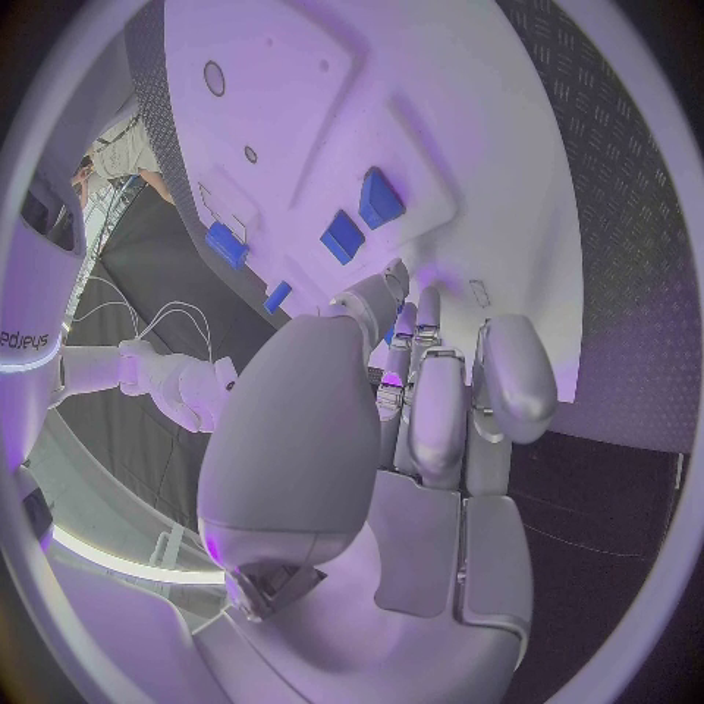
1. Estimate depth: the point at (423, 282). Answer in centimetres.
12.6 cm
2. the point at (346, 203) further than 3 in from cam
Yes
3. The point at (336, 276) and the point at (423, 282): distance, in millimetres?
84 mm
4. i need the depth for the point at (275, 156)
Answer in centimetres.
9.7 cm
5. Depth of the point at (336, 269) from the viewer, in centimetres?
16.9 cm
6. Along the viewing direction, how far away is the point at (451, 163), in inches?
2.5 in
